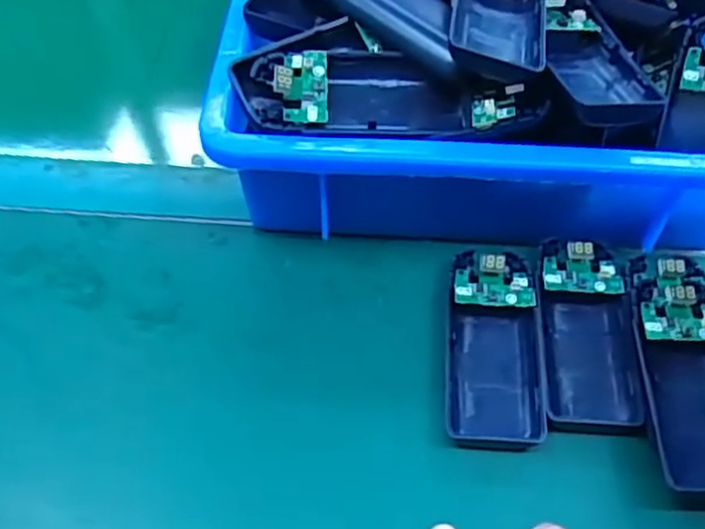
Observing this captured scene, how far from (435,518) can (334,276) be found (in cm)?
13.6

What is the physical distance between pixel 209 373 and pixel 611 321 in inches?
7.98

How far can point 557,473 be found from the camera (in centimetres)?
32.7

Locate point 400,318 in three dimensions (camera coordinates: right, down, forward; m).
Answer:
(0.025, 0.028, 0.371)

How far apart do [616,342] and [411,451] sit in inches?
4.60

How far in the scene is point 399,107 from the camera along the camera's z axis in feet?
1.160

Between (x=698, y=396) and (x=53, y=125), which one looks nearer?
(x=698, y=396)

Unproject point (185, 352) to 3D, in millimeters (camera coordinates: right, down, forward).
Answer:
(-83, 44, 360)

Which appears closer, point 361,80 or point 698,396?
point 698,396

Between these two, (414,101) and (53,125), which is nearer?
(414,101)

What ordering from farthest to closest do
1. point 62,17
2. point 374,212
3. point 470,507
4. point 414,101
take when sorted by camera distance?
point 62,17
point 374,212
point 414,101
point 470,507

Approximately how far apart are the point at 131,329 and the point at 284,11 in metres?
0.190

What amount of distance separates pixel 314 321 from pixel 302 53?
13.4 cm

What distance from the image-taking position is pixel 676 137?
0.368 m

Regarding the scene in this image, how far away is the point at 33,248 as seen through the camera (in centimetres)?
39.3

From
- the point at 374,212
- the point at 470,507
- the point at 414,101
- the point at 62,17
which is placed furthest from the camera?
the point at 62,17

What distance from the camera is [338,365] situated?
0.359 metres

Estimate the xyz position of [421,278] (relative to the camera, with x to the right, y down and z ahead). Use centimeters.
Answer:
(3.7, 0.8, 38.0)

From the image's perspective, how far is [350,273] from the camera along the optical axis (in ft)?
1.275

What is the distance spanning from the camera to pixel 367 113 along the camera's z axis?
351 mm

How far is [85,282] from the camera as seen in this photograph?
380 mm

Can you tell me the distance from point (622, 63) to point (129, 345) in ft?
0.914

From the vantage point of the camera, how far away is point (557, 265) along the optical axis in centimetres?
36.7
